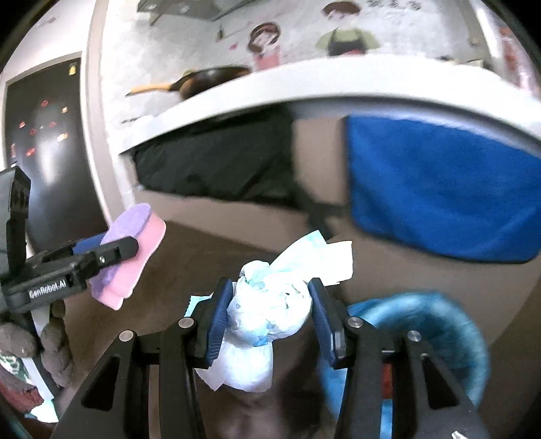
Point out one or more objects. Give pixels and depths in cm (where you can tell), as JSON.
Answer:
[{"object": "crumpled white wad", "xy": [266, 314], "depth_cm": 9.7}, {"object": "blue cloth", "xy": [440, 189], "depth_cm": 19.2}, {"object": "blue bin", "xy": [449, 324]}, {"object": "purple-pink sponge", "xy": [143, 248], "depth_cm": 15.9}, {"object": "desk", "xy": [304, 87], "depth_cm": 22.6}]

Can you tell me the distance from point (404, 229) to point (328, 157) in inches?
5.89

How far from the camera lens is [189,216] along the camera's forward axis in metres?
0.58

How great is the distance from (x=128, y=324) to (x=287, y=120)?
432 millimetres

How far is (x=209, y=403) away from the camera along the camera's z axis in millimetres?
169

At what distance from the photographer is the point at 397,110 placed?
0.653 ft

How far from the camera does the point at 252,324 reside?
0.304ft

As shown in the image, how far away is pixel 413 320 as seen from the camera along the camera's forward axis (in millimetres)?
255

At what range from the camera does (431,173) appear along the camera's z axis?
0.630 ft

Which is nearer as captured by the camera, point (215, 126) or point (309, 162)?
point (309, 162)

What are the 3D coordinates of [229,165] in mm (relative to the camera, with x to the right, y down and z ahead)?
(-78, -124, 386)

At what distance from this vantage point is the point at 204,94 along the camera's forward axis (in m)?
0.32

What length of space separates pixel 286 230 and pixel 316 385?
27.2 cm

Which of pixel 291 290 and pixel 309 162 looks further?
pixel 309 162

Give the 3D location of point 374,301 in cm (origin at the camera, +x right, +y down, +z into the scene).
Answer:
(16.1, 11.1, 27.6)

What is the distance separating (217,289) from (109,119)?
1.01 metres

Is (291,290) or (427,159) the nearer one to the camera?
(291,290)

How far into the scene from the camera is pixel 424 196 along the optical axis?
0.689 ft
